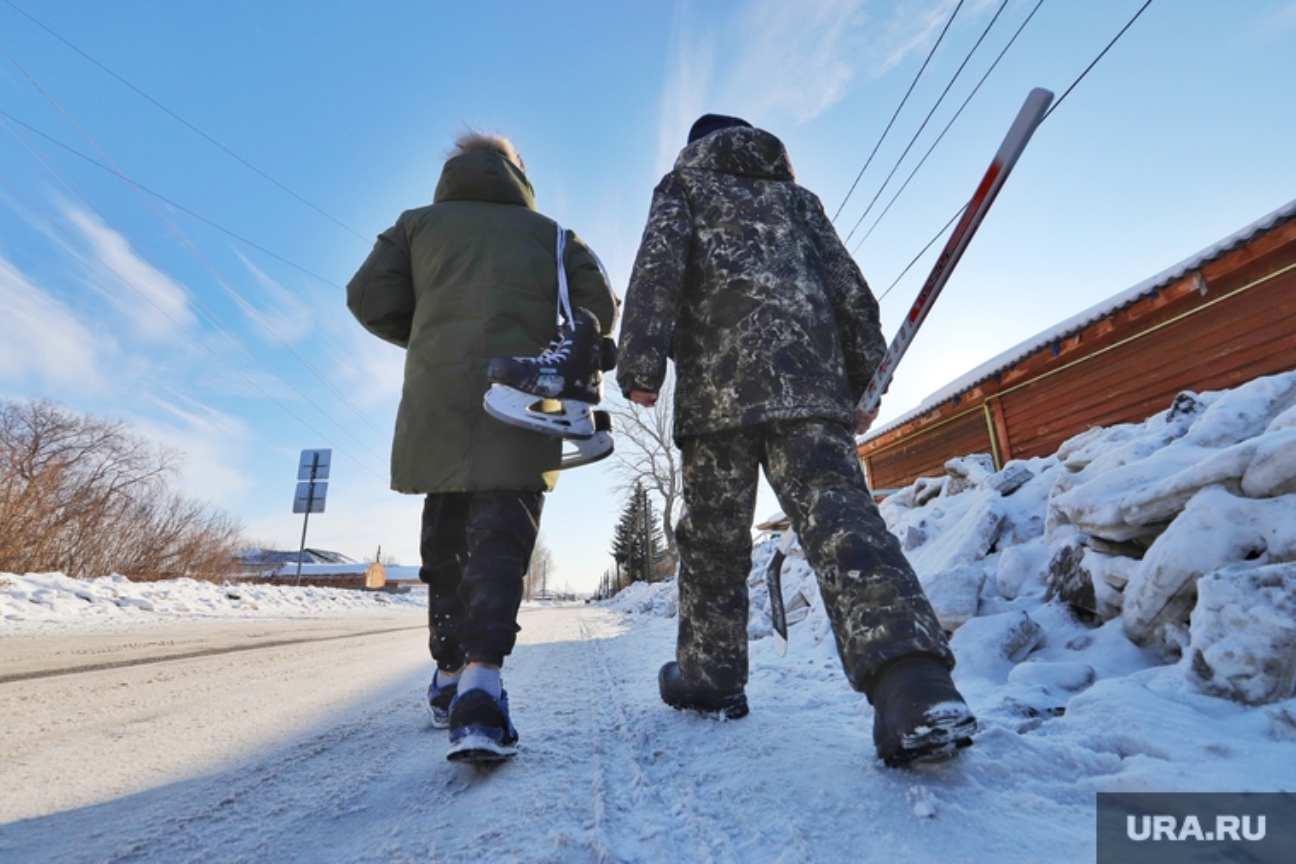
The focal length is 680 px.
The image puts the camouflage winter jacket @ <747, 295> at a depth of 1.63 m.
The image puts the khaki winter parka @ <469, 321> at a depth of 1.66 m.
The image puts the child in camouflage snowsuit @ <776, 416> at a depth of 1.49 m.
